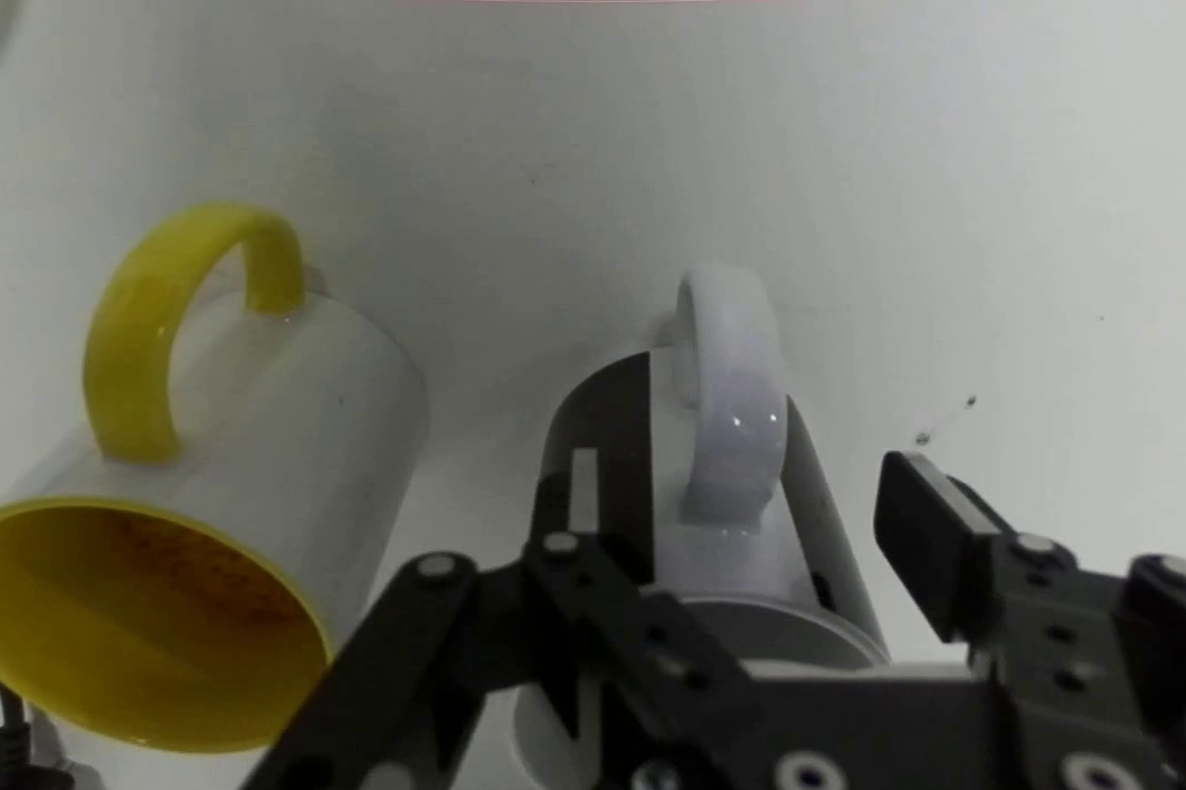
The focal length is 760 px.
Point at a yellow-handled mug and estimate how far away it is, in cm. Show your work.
Pixel: (155, 584)
Edge pixels: (72, 721), (325, 298)
Size in the image = √((325 - 72)² + (721 - 298)²) = 493 px
Physical size ≈ 12.0 cm
Depth = focal length × physical size / size in the image = 760 × 12.0 / 493 = 18.5 cm
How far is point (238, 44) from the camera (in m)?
0.19
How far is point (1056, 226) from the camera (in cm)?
20.6
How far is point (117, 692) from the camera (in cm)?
18.6
